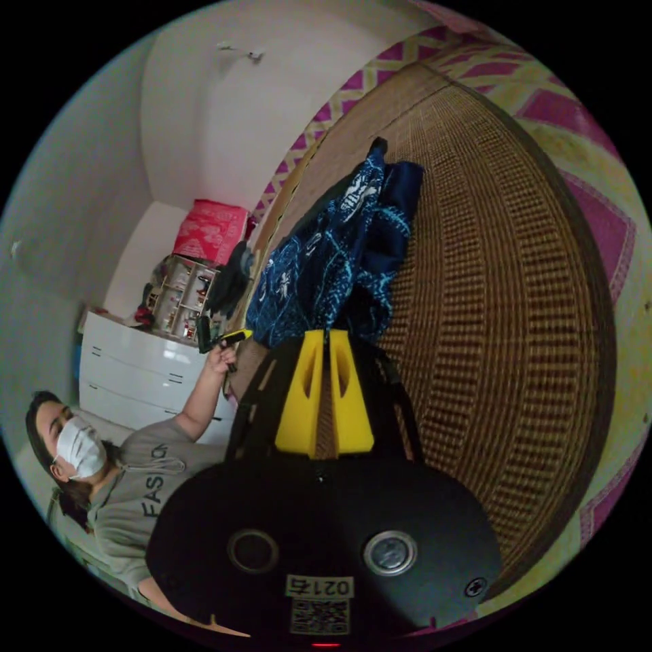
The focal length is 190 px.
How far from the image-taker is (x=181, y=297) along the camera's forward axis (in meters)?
2.743

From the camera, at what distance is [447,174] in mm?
178

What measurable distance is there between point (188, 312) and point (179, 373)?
1124 millimetres

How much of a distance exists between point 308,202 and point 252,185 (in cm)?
234.6

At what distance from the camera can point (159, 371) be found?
2.172 m

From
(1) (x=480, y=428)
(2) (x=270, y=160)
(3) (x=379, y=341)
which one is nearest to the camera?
(1) (x=480, y=428)

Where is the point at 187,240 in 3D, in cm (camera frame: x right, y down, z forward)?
(-231.3, -147.5, 246.4)

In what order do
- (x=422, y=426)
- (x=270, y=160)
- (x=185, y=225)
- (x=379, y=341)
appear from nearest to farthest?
1. (x=422, y=426)
2. (x=379, y=341)
3. (x=270, y=160)
4. (x=185, y=225)

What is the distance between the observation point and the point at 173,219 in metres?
2.632

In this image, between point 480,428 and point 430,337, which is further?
point 430,337

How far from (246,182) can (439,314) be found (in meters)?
3.094

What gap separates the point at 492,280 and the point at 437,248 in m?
0.076

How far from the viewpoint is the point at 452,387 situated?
145mm

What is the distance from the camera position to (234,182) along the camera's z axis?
2098 mm

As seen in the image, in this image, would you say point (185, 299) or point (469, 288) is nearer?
point (469, 288)

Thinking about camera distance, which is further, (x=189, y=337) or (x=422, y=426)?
(x=189, y=337)

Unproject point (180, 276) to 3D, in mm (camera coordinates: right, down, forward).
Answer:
(-2639, -958, 2756)

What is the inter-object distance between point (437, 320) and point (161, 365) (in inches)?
130.46

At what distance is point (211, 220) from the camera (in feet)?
8.347

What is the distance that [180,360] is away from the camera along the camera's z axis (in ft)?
7.747

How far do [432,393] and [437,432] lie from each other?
36mm

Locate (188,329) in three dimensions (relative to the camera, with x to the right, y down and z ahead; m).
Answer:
(-2.471, -0.028, 2.877)

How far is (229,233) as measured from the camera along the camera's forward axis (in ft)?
8.751
